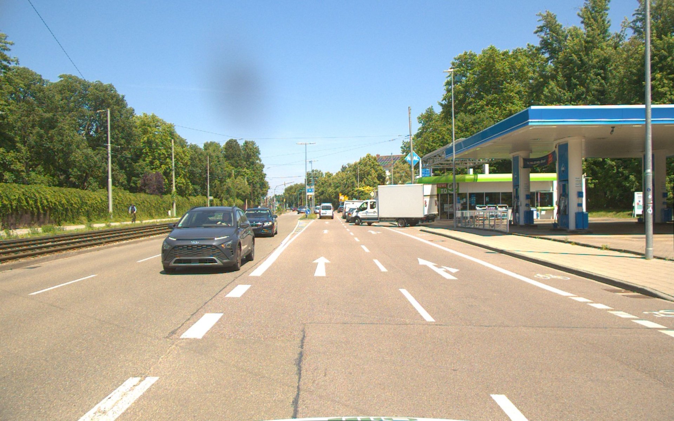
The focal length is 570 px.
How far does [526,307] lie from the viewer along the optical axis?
8941 mm

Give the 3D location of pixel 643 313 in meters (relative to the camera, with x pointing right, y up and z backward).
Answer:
(4.57, -1.53, -8.60)

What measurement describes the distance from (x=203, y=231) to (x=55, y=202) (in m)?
36.1

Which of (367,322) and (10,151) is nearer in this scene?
(367,322)

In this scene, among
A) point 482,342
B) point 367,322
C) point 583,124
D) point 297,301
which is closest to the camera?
point 482,342

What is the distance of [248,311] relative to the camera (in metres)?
8.21

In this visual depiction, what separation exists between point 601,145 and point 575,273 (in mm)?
23121

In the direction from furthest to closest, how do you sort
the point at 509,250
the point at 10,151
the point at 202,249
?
1. the point at 10,151
2. the point at 509,250
3. the point at 202,249

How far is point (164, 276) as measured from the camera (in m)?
12.4

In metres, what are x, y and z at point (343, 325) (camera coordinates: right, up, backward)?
(0.01, -1.44, -7.23)

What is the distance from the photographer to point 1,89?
40.5 metres

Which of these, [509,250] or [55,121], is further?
[55,121]

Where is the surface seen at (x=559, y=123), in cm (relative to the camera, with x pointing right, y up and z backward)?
(957, 351, -2505)

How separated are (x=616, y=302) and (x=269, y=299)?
19.1ft

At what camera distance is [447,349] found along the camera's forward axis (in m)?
6.18

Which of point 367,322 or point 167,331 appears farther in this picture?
point 367,322

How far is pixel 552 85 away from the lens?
56375 mm

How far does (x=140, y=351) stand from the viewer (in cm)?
590

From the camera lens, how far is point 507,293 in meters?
10.3

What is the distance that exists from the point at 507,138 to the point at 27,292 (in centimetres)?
2472

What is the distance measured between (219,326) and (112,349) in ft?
4.84

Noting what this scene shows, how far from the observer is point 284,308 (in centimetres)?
844

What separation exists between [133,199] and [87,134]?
13132mm
